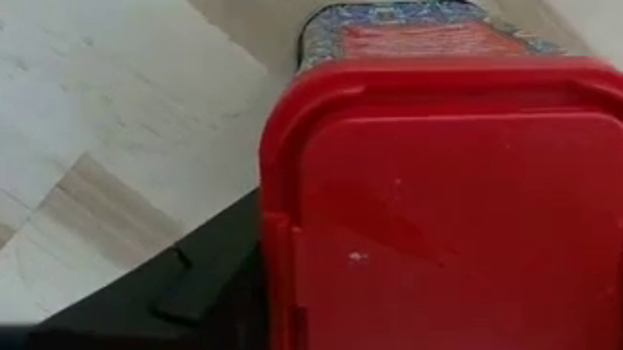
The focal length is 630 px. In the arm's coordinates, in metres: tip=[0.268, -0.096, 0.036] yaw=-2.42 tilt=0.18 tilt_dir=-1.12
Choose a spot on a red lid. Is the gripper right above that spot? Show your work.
Red lid: pixel (460, 170)
Going straight down, the gripper lands at: (455, 195)
Offset right in the picture ≈ -0.005 m
Offset up in the picture ≈ 0.017 m
Picture right, in the arm's axes = (cos(yaw), sin(yaw)) = (cos(-2.42), sin(-2.42)) = (-0.751, -0.661)
Picture up, in the arm's axes = (-sin(yaw), cos(yaw)) = (0.661, -0.751)
Move = offset right × picture right + offset up × picture up = -0.005 × (-0.751, -0.661) + 0.017 × (0.661, -0.751) = (0.015, -0.009) m
Target = tip + move = (0.268, -0.096) + (0.015, -0.009) = (0.283, -0.105) m
Length of the move = √(0.015² + (-0.009)²) = 0.017 m
Lined up (within 0.02 m)? 0.017 < 0.02, so yes
